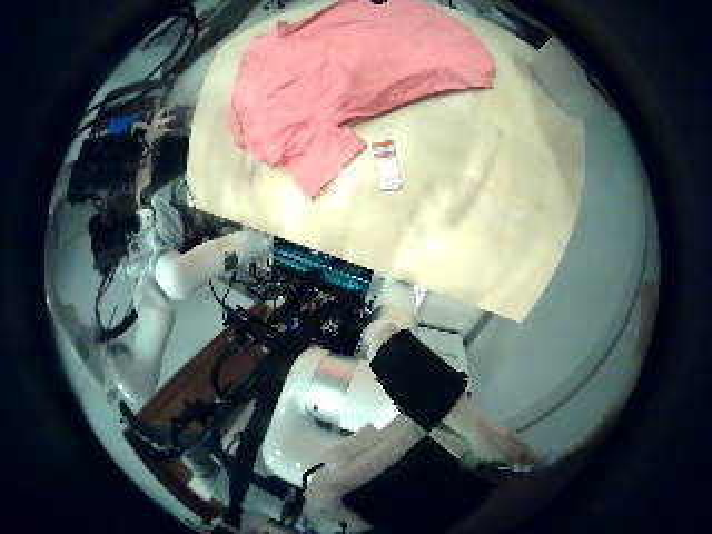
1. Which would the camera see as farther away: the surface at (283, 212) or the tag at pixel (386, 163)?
The surface at (283, 212) is further.
